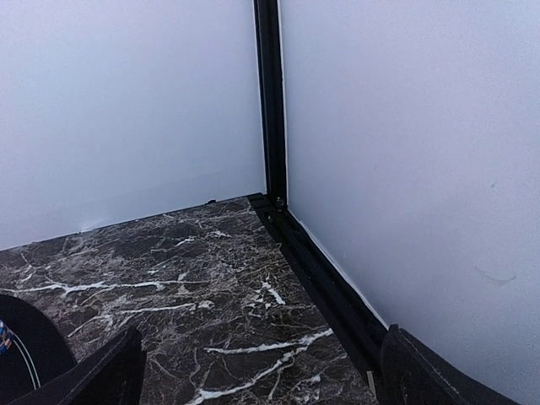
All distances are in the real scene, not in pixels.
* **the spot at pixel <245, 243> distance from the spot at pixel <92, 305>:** 20.8 cm
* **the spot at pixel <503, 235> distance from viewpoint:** 14.1 cm
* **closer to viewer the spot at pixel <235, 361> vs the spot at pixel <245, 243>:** The spot at pixel <235, 361>
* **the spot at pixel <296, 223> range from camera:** 44.7 cm
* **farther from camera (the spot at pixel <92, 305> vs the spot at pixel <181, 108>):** The spot at pixel <181, 108>
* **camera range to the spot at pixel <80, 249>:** 37.8 cm
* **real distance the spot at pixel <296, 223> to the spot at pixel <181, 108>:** 25.7 cm
